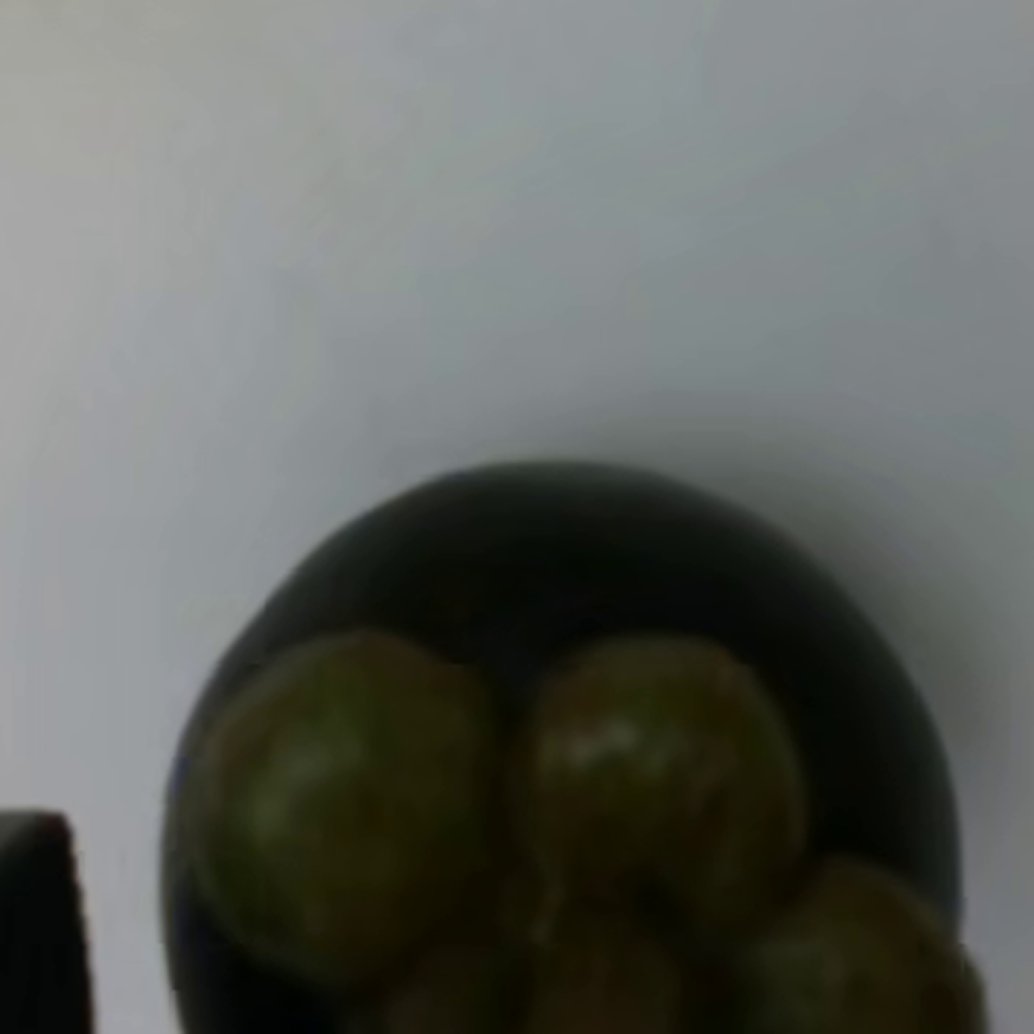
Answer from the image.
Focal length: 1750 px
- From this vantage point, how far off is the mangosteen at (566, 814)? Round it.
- 0.12 meters
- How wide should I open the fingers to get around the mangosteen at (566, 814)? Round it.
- 0.02 meters
